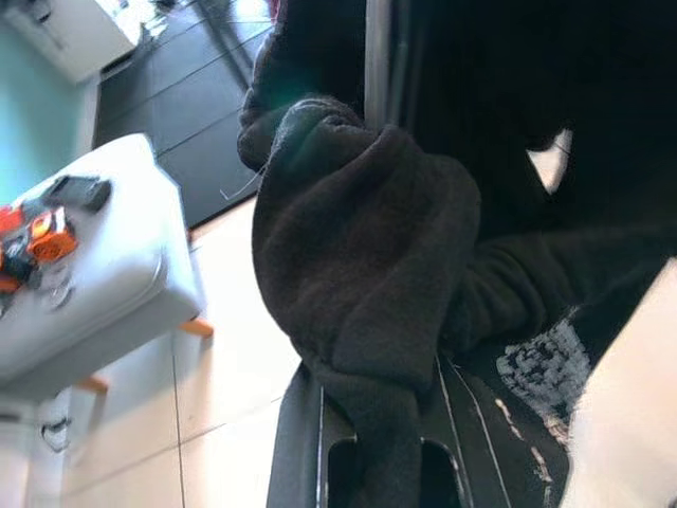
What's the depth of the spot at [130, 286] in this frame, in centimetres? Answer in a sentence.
It's about 82.7 cm away.
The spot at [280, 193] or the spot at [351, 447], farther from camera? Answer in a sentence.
The farther one is the spot at [280, 193].
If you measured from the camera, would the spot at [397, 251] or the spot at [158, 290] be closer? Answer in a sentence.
The nearer one is the spot at [397, 251].
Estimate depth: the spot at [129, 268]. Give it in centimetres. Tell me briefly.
Roughly 84.3 cm.
